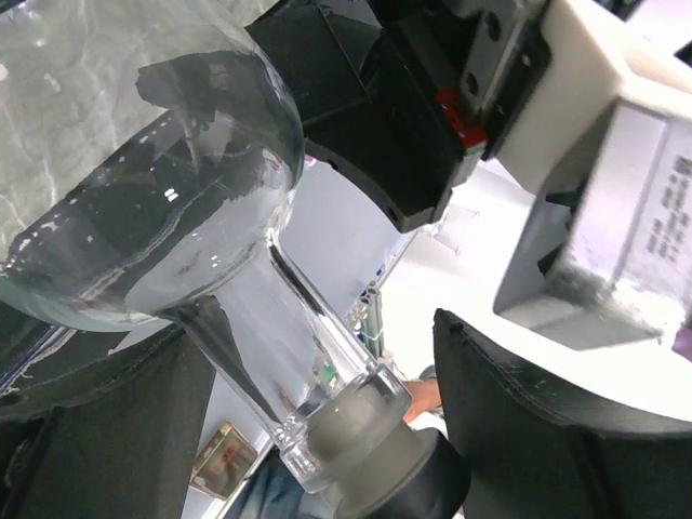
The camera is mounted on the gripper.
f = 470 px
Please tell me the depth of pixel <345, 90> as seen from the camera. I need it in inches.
7.1 inches
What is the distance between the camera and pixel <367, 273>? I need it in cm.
74.8 centimeters
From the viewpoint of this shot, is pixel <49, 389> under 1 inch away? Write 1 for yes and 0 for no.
0
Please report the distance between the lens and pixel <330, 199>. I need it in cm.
52.7 centimeters
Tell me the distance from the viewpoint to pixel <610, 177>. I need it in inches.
3.2 inches
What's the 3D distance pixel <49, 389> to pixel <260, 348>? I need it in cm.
5.0 centimeters
